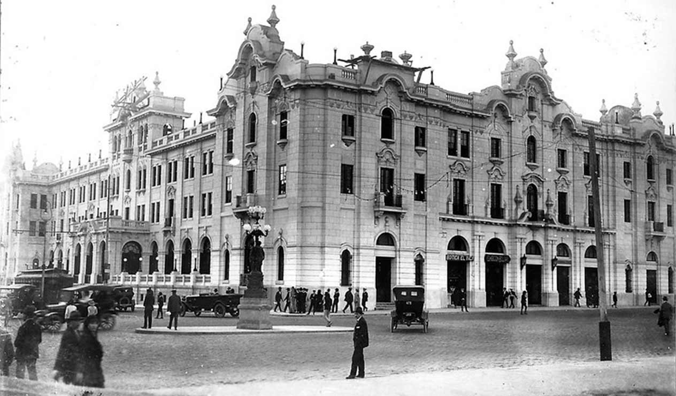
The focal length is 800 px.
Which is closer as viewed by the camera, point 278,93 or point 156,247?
point 278,93

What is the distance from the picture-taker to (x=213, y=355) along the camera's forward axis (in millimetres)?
19188

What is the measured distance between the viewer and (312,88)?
39.5 m

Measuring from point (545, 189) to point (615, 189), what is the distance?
1032 cm

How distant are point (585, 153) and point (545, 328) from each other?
1504cm

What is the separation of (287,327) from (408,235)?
15.7 metres

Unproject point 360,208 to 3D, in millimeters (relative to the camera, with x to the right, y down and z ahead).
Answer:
(1168, 536, 41000)

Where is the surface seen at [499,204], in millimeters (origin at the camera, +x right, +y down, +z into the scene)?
(9675, 369, 47875)

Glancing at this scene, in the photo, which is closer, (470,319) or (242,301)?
(242,301)

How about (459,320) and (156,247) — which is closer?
(459,320)

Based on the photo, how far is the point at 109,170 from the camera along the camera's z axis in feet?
168

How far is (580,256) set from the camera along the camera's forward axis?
46.2m

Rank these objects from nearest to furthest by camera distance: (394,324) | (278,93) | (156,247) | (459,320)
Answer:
1. (394,324)
2. (459,320)
3. (278,93)
4. (156,247)

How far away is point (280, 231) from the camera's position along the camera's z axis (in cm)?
4178

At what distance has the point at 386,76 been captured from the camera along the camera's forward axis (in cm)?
3891

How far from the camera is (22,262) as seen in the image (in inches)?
1013

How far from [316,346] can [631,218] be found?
1967 centimetres

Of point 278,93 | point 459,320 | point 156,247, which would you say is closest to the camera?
point 459,320

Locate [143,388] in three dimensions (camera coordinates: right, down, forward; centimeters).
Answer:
(-343, 336, 1405)

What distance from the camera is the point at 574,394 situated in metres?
15.1

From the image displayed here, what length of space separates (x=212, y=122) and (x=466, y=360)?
33.9 m

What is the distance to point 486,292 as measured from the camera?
47.2 m

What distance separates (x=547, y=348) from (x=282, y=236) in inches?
826
